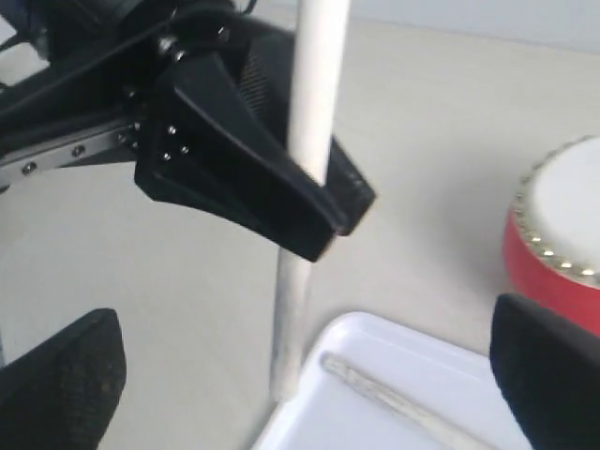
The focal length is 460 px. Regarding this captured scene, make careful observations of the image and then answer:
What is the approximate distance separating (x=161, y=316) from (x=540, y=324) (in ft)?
1.479

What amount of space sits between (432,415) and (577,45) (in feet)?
1.471

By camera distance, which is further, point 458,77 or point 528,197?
point 458,77

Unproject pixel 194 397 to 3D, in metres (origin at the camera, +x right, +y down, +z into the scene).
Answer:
(-0.092, 0.169, 0.411)

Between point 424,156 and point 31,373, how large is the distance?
18.57 inches

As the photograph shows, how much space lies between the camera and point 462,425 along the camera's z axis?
12.47 inches

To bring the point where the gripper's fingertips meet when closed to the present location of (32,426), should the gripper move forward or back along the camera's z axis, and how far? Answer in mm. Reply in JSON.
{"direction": "back", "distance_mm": 37}

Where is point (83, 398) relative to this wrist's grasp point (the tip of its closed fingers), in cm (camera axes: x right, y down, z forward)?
(-4.8, 0.8, -1.9)

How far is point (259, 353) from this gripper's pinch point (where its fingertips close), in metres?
0.315

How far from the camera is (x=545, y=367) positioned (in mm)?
97

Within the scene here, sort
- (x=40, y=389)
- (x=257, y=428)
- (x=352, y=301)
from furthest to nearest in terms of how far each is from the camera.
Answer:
(x=352, y=301)
(x=257, y=428)
(x=40, y=389)

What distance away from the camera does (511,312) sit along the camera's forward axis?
0.357 feet

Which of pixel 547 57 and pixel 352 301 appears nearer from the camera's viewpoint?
pixel 352 301

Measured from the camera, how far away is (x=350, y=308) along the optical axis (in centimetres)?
41.2

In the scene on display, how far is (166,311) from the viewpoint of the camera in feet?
1.627

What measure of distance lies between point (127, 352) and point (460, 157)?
0.400 m

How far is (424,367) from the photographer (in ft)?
1.156

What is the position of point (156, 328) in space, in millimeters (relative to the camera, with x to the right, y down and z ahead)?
(-149, 128, 485)

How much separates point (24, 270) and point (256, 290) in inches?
15.28

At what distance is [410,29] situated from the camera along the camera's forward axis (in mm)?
710

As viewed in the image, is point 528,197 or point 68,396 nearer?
point 68,396

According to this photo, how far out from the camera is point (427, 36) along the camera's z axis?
0.679m

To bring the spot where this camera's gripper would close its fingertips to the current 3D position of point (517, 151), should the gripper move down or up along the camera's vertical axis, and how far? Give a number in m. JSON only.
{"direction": "up", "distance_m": 0.088}

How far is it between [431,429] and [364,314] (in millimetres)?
103

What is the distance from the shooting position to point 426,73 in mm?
617

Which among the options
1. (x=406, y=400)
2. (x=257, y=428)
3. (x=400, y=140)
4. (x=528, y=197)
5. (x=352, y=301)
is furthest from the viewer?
(x=400, y=140)

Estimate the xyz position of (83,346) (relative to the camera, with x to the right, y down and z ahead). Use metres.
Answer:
(-0.046, 0.030, 0.101)
